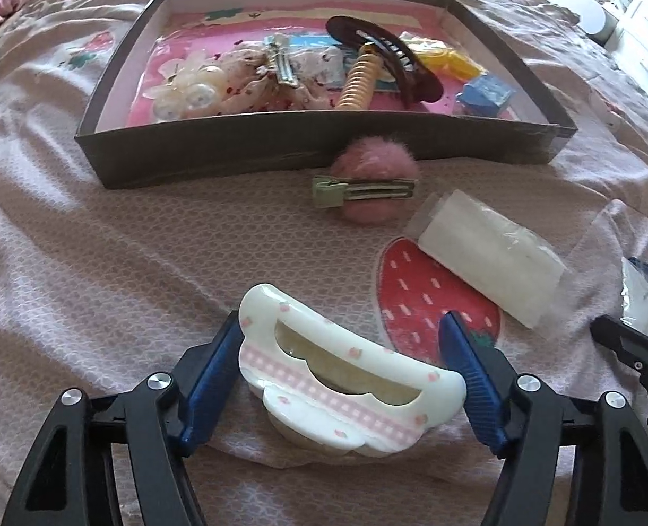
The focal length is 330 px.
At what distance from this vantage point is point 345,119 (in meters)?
0.131

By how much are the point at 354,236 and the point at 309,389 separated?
0.244 ft

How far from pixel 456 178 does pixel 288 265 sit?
0.339 feet

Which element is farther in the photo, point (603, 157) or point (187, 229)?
point (603, 157)

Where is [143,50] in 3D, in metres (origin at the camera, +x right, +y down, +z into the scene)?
(-0.136, -0.151, 0.175)

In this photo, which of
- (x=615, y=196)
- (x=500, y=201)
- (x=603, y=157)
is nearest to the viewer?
(x=500, y=201)

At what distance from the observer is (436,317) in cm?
13.0

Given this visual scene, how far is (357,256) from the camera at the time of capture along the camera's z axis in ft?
0.457

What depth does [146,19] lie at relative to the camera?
6.75 inches

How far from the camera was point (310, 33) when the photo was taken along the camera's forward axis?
0.732 ft

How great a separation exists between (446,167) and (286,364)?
0.136m

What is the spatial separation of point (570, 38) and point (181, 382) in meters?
0.748

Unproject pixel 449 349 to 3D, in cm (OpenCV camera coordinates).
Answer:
(4.3, 3.1, 10.5)

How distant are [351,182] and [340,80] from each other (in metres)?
0.094

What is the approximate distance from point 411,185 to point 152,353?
125mm

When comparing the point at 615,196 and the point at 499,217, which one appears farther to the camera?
the point at 615,196

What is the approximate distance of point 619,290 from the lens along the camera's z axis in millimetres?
147

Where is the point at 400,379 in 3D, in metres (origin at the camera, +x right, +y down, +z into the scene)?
(0.022, 0.034, 0.089)

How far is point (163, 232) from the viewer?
0.129 meters

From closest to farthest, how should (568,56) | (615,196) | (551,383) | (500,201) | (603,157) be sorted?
(551,383), (500,201), (615,196), (603,157), (568,56)

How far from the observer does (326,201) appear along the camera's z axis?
0.428 ft

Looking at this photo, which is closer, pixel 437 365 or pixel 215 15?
pixel 437 365

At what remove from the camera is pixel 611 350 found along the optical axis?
0.128 metres
